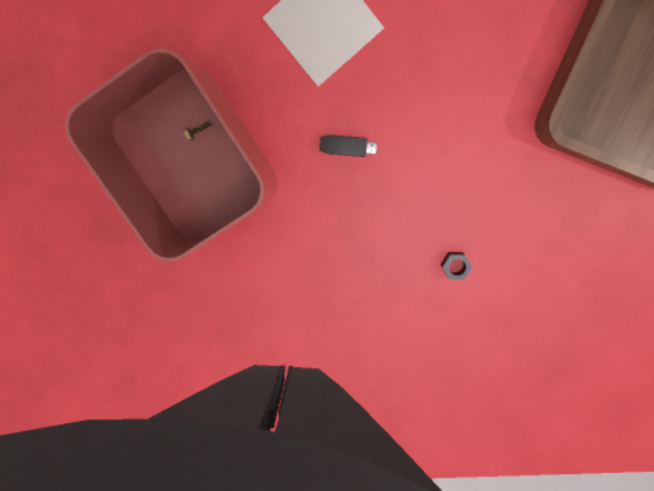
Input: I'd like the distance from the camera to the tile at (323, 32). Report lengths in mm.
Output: 346 mm.
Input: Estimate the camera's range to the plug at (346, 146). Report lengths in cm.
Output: 35.4 cm.
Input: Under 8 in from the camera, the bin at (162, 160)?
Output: Nope.
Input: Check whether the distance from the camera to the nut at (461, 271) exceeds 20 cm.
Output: Yep.
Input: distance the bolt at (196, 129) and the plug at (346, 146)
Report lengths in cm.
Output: 10.9 cm.
